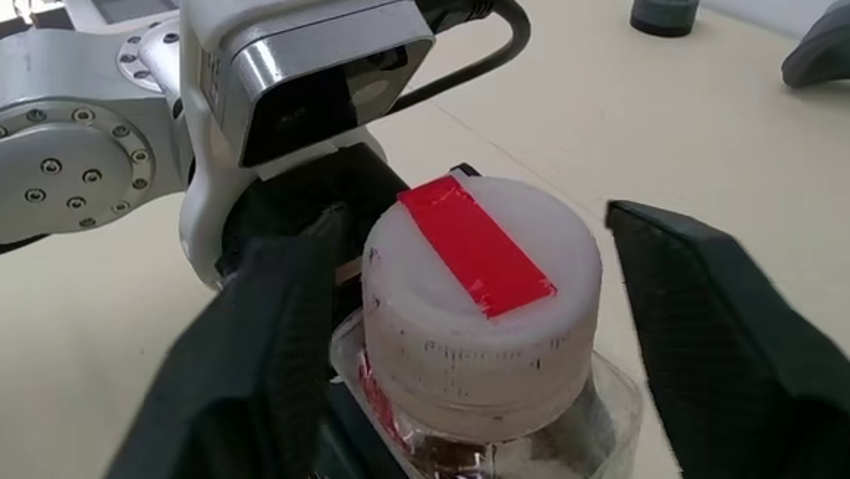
* **the cap width across:** 0.036 metres
* **measured depth of the cap:** 0.085 metres
